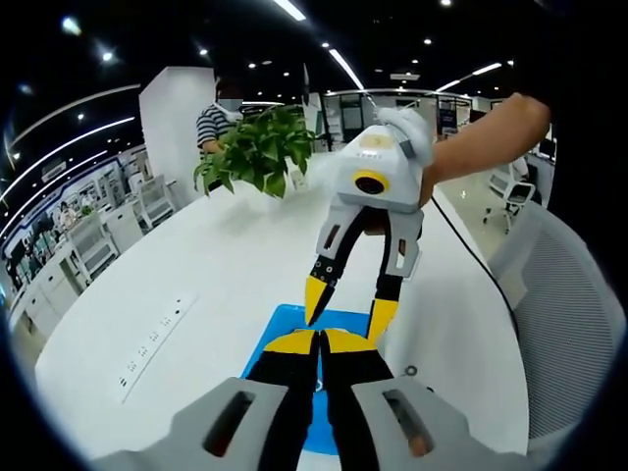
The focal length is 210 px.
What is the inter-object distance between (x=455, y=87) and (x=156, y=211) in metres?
7.322

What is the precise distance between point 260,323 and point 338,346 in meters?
0.247

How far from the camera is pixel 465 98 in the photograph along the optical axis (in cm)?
384.4

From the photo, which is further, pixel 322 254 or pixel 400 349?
pixel 400 349

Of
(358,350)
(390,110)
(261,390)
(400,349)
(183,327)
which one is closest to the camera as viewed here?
(261,390)

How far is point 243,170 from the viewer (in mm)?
527

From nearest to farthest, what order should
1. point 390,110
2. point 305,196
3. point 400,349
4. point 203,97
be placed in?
point 390,110
point 400,349
point 305,196
point 203,97

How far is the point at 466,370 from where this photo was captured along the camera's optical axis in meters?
0.170

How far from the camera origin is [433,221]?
48.8cm

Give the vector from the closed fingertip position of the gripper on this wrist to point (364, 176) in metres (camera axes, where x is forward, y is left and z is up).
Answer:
(0.027, -0.030, 0.102)

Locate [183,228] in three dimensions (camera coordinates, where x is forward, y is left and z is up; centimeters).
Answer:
(68.4, 52.0, 3.2)

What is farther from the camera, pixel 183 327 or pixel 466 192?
pixel 466 192

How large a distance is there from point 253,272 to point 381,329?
313 mm

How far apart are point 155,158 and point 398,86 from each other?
6144 millimetres

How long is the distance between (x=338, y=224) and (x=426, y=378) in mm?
216

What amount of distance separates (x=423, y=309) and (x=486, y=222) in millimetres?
2380

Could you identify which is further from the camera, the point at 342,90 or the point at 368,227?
the point at 342,90

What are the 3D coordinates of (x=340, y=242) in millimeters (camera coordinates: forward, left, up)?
(195, -21, -6)

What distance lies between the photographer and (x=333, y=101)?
17.255 feet

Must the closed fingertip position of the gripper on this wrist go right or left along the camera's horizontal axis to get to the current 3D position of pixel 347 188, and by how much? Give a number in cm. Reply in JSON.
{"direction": "right", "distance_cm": 2.2}

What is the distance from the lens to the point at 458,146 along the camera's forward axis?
0.196 metres

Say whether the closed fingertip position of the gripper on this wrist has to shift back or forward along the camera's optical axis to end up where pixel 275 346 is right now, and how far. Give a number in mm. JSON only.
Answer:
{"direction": "back", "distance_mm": 30}

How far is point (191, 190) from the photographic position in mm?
2529

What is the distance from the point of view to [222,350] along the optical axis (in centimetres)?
25.1

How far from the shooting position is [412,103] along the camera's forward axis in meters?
4.629

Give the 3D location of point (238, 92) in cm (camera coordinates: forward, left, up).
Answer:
(124.2, 61.6, 111.9)

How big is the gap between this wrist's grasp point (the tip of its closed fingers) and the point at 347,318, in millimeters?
131
